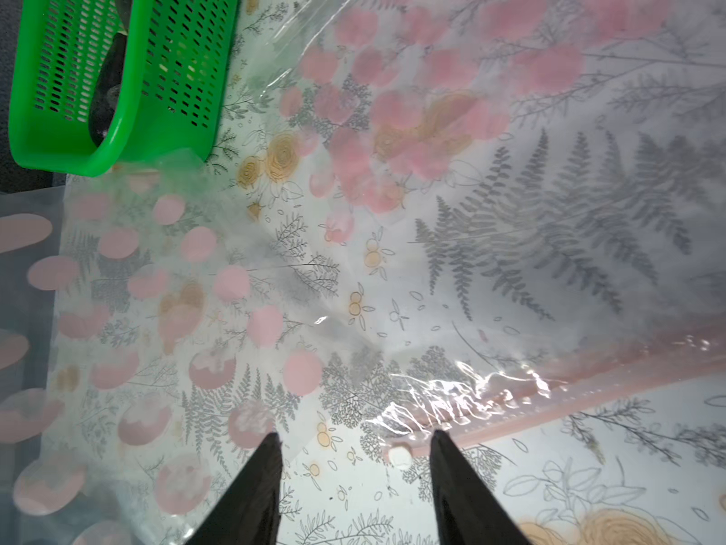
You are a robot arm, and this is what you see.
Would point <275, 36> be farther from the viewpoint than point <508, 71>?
yes
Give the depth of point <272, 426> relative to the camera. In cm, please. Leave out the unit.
25.3
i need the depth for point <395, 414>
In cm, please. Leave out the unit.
20.7
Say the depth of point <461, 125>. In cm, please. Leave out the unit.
20.5
